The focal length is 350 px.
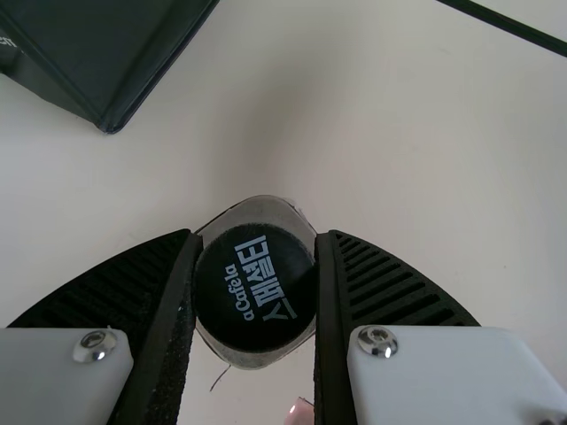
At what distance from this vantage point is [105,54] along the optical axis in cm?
24.7

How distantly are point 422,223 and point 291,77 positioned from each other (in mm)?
169

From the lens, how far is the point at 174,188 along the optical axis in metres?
0.280

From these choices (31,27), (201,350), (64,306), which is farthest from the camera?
(201,350)

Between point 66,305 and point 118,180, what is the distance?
21.8 centimetres

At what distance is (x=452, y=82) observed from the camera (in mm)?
312

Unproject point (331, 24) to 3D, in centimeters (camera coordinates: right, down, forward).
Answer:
(4.5, -17.2, 32.3)

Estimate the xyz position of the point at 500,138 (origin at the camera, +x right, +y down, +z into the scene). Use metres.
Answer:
(0.189, -0.060, 0.300)

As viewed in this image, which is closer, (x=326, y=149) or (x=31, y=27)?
(x=31, y=27)

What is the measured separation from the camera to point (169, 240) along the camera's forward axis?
11.5 centimetres

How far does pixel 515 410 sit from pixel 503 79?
1.120 ft

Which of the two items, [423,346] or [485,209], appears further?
[485,209]

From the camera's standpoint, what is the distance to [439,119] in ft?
0.992

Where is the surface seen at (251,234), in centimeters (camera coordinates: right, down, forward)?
(-1.0, 0.8, 10.6)

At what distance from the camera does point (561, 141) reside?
30.1cm

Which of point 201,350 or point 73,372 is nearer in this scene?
point 73,372

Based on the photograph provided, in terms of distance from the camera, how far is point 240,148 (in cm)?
29.0

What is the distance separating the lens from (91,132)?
289mm

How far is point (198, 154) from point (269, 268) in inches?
7.99

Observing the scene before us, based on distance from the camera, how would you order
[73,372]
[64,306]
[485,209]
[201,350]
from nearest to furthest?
[73,372], [64,306], [201,350], [485,209]

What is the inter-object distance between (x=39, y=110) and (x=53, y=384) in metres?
0.309

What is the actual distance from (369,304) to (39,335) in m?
0.073

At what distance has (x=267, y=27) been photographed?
12.60 inches
